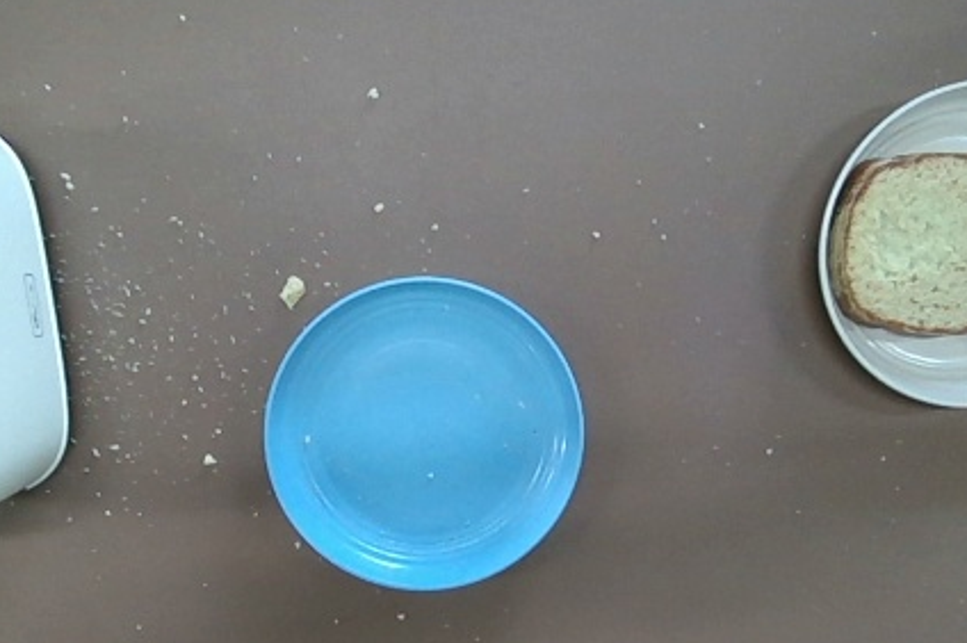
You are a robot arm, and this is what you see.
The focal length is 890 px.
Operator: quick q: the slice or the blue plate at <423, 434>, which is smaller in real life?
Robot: the slice
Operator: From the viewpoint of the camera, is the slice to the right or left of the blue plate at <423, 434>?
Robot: right
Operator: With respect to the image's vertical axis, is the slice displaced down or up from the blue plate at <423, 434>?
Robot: up
